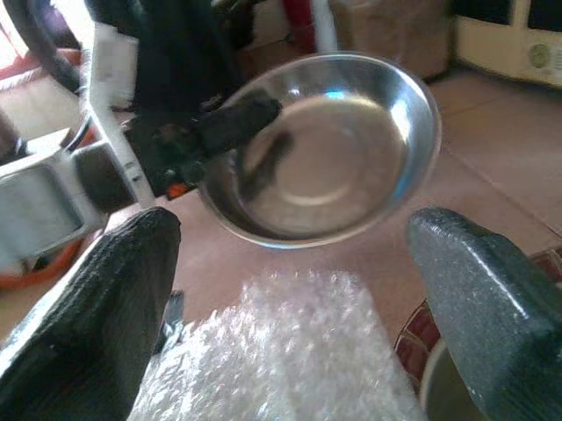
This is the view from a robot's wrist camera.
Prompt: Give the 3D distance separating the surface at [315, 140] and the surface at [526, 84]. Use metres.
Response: 0.242

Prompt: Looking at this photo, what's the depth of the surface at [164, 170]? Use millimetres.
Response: 225

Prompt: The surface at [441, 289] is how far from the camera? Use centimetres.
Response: 8.1

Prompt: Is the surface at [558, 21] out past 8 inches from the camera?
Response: yes

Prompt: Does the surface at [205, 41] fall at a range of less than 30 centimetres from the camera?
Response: no

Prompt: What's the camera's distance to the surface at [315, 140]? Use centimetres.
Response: 27.3

